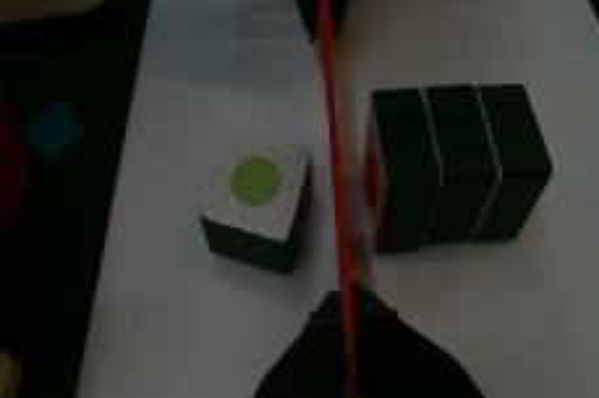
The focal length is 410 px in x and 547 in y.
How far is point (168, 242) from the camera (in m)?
0.177
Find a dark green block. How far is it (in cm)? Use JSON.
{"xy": [459, 124], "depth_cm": 15.7}
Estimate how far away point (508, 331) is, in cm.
16.3
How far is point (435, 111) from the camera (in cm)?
15.9
